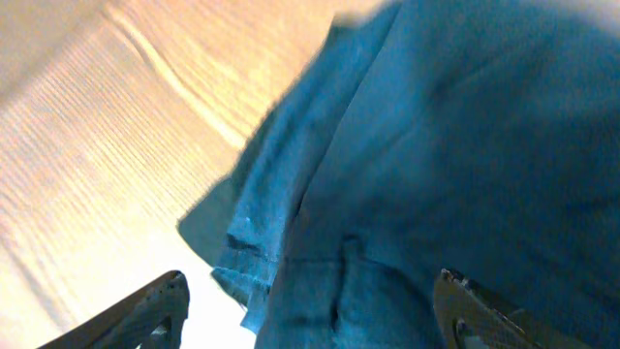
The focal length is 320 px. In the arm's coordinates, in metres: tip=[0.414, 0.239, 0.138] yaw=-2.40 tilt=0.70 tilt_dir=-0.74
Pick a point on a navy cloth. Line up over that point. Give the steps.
Navy cloth: pixel (343, 226)
Spot straight below the gripper: (323, 266)
Error right in the image ≈ 0.012 m
Error up in the image ≈ 0.025 m
Image right, in the arm's axes = (cos(yaw), sin(yaw)) = (cos(-2.40), sin(-2.40)) = (-0.737, -0.675)
Image up, in the arm's axes = (-sin(yaw), cos(yaw)) = (0.675, -0.737)
Move = error right · image right + error up · image up = 0.012 · (-0.737, -0.675) + 0.025 · (0.675, -0.737) = (0.008, -0.027) m
Goal = tip + move = (0.414, 0.239) + (0.008, -0.027) = (0.422, 0.212) m
Length of the move = √(0.008² + (-0.027)²) = 0.028 m
Lined up to begin with (within 0.02 m)? 0.028 ≥ 0.02, so no
